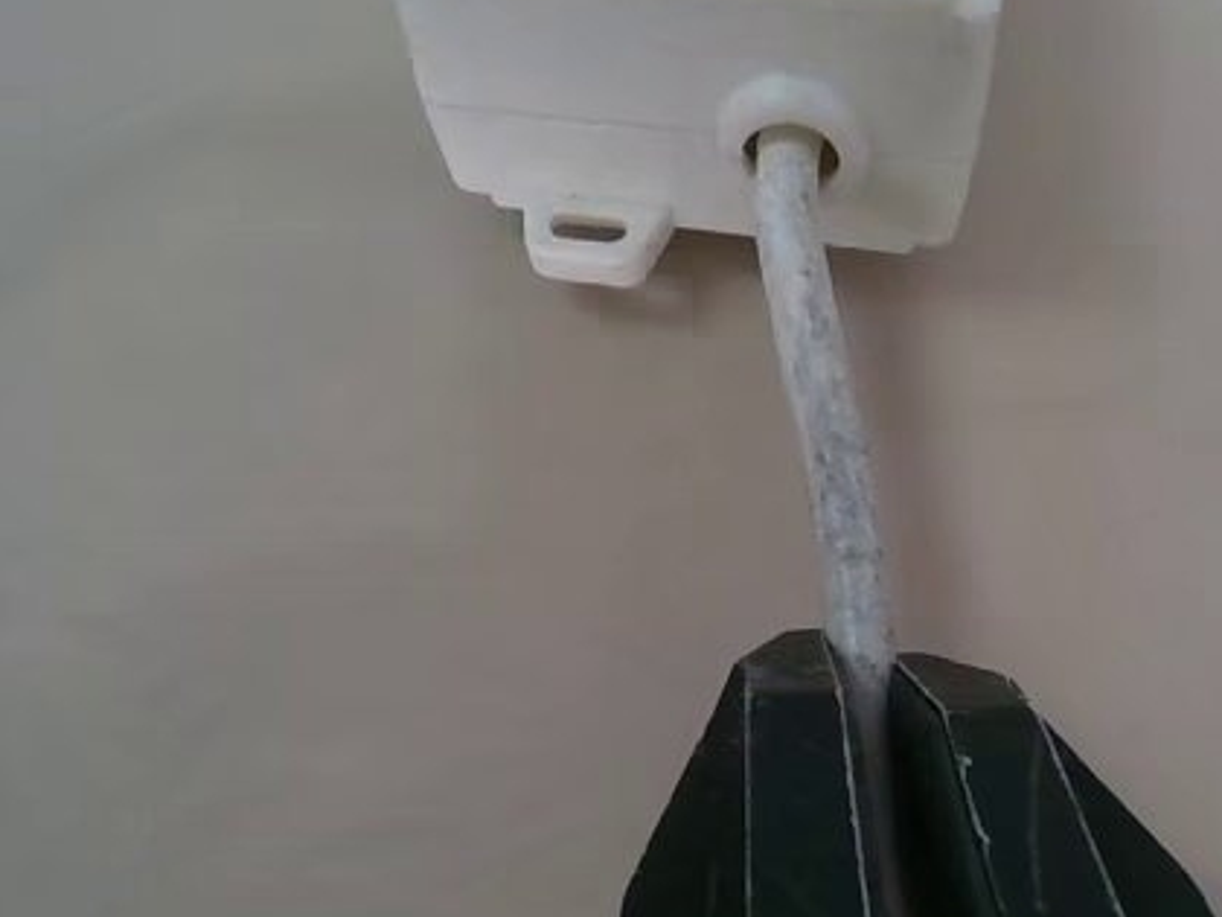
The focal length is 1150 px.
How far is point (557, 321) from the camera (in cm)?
15.0
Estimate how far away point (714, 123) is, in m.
0.117
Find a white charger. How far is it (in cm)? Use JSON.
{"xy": [615, 30], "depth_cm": 11.0}
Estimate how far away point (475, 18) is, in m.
0.110
